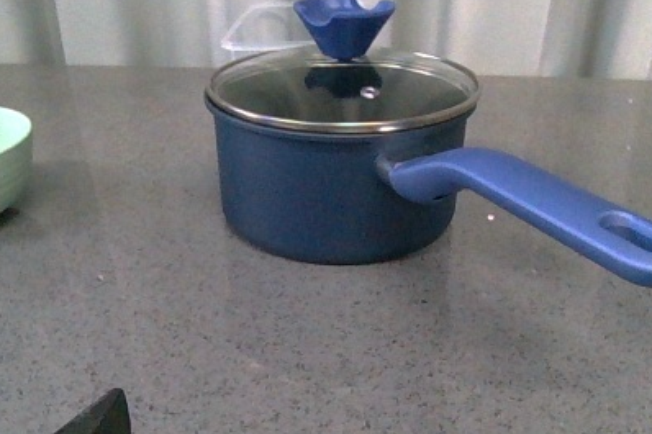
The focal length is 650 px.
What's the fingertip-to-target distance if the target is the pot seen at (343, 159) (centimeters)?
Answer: 26.5 centimeters
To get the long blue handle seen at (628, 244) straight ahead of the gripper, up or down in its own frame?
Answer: down
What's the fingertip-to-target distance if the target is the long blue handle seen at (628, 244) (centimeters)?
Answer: 15.8 centimeters
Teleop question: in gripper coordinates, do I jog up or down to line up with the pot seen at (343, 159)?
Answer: down
